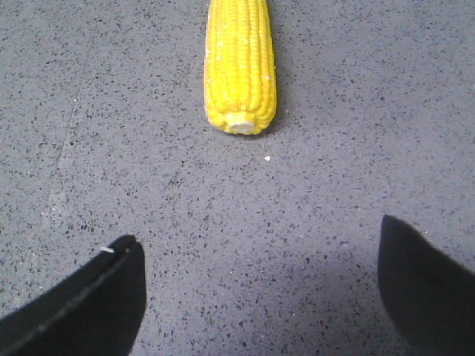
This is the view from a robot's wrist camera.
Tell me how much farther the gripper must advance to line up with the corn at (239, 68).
0.17 meters.
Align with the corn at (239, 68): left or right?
Left.
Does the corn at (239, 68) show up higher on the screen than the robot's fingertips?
Yes.
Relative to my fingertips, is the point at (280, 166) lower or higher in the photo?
Higher.
